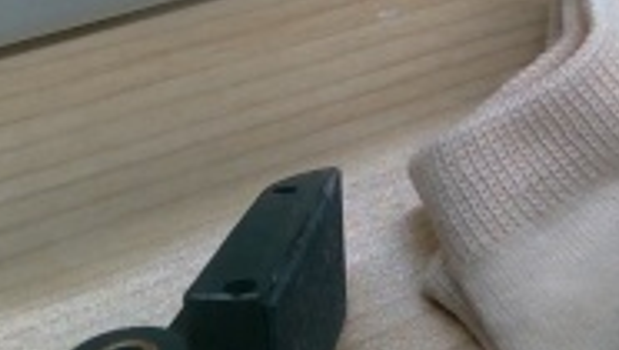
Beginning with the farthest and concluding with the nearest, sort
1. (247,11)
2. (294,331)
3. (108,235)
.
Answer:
(247,11) > (108,235) > (294,331)

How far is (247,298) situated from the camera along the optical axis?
2.71 inches

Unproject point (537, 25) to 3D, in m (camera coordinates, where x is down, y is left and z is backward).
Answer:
(-0.029, -0.045, -0.137)

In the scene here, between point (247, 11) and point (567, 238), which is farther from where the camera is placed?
point (247, 11)

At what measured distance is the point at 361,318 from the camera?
11.2cm

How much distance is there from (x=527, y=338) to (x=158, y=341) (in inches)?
2.23

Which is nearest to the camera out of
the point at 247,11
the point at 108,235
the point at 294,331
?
the point at 294,331

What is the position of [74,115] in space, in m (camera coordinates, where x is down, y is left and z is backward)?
(-0.010, 0.038, -0.132)

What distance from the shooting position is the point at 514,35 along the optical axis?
0.14m

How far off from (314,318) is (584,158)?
4.6 cm

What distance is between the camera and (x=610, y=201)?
10.1 centimetres

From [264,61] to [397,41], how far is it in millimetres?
25

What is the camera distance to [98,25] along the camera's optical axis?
0.14 metres

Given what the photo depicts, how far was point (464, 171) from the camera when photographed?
0.332 feet

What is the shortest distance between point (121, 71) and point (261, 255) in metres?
0.07

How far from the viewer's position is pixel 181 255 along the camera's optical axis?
0.12 m

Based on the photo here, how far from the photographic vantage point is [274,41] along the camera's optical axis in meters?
0.14

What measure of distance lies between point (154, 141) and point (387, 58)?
0.04 metres

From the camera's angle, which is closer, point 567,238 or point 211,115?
point 567,238

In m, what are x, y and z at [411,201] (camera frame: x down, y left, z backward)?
(0.004, -0.017, -0.120)

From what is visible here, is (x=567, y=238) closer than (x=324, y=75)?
Yes

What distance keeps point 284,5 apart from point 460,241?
0.206 feet

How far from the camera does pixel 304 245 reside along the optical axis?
79 millimetres
